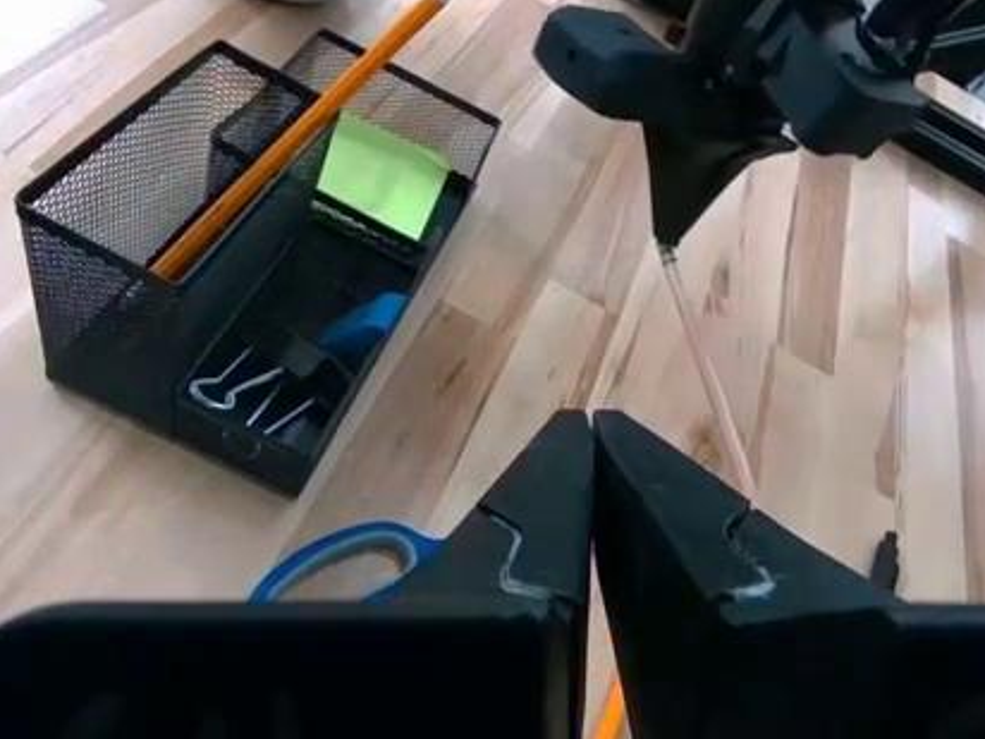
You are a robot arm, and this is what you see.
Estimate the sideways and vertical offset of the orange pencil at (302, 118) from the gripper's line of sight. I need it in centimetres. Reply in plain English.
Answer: The move is 9.3 centimetres to the left and 2.8 centimetres up.
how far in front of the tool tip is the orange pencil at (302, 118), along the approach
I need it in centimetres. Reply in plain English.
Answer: Still 18.4 centimetres.
